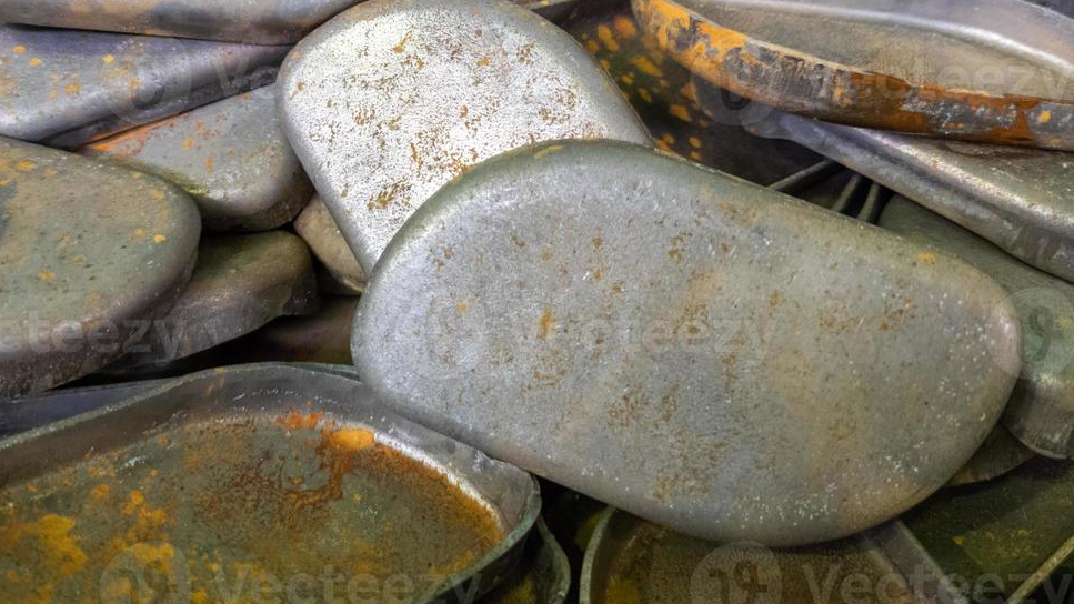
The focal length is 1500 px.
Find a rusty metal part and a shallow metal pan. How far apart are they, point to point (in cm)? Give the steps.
Rusty metal part: at (683, 345), depth ≈ 30.6 cm
Shallow metal pan: at (771, 597), depth ≈ 32.4 cm
Difference in the image plane ≈ 6.2 cm
Depth difference = 32.4 − 30.6 = 1.8 cm
Straight-line distance = √(difference in the image plane² + depth difference²) = √(6.2² + 1.8²) = 6.5 cm
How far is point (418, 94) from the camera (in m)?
0.355
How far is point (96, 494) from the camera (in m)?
0.337
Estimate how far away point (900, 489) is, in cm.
30.8
